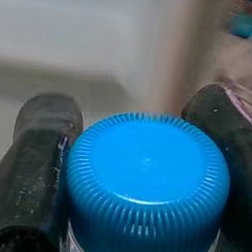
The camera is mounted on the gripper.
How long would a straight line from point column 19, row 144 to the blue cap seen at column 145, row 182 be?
About 24 mm.
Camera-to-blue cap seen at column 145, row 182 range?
About 68 mm.
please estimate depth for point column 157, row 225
About 64 mm.
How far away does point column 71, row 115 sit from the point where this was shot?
About 84 mm.
